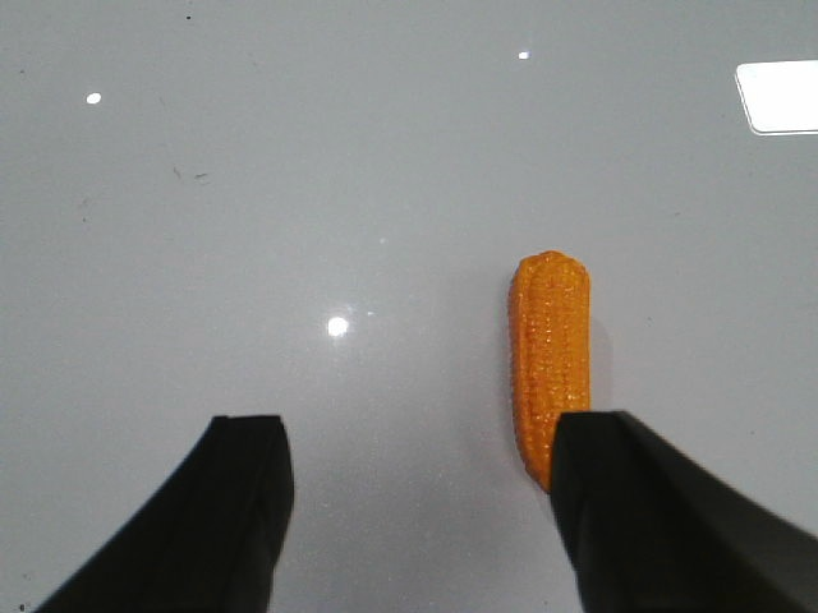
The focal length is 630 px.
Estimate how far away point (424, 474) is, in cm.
34.3
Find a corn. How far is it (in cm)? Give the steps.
Pixel: (550, 296)
Endpoints: (513, 371), (588, 371)
Size in pixels = 588 - 513 = 75 px
True size ≈ 3.9 cm
Distance from the camera = focal length · true size / size in pixels = 630 · 3.9 / 75 = 32.8 cm
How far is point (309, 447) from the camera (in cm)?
35.9
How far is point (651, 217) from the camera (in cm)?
41.9
